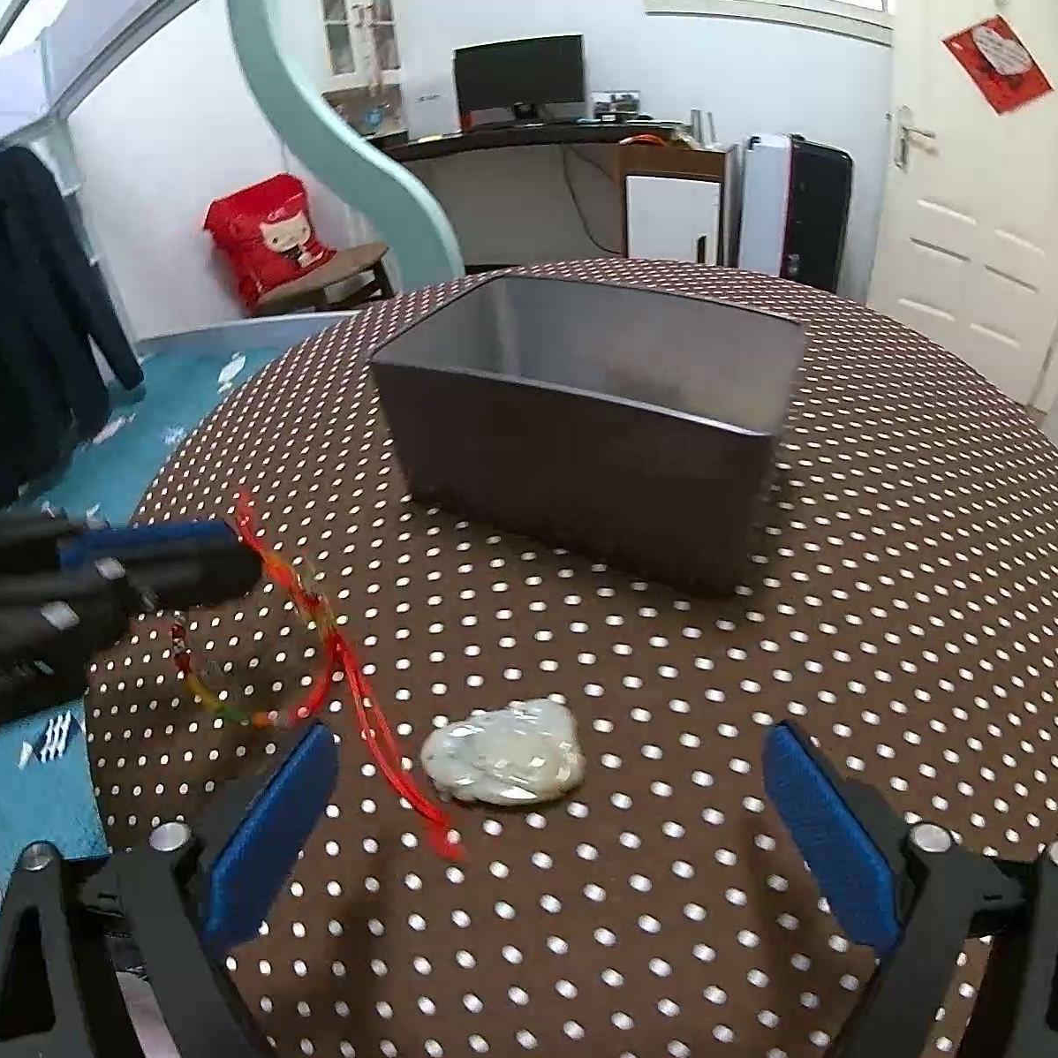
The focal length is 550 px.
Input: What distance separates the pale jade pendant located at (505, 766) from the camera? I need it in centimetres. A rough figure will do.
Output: Approx. 14 cm.
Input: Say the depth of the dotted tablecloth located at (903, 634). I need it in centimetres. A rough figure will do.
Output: Approx. 16 cm.
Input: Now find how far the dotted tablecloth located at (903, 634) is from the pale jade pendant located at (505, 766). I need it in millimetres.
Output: Approx. 142 mm.
